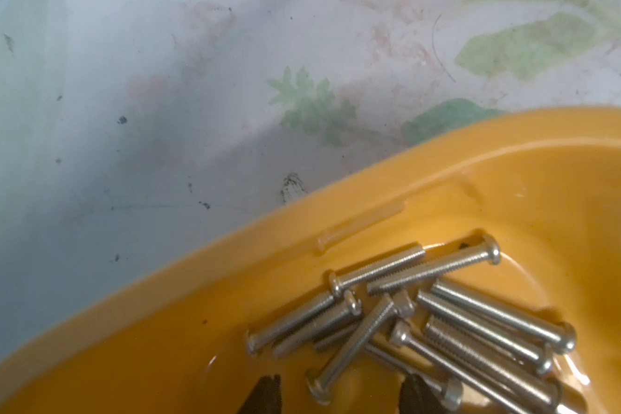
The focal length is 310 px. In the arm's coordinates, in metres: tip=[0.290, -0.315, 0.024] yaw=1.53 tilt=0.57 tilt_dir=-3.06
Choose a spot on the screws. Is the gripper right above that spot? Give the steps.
Screws: at (403, 333)
Where the gripper would land: (340, 373)
Gap right in the image ≈ 0.020 m
Gap up in the image ≈ 0.012 m
Image right, in the arm's axes = (cos(yaw), sin(yaw)) = (cos(1.53), sin(1.53)) = (0.041, 0.999)
Image up, in the arm's axes = (-sin(yaw), cos(yaw)) = (-0.999, 0.041)
Move = gap right × image right + gap up × image up = 0.020 × (0.041, 0.999) + 0.012 × (-0.999, 0.041) = (-0.011, 0.020) m
Target = tip + move = (0.290, -0.315) + (-0.011, 0.020) = (0.279, -0.295) m
Length of the move = √((-0.011)² + 0.020²) = 0.023 m
Lined up (within 0.02 m)? 0.023 ≥ 0.02, so no
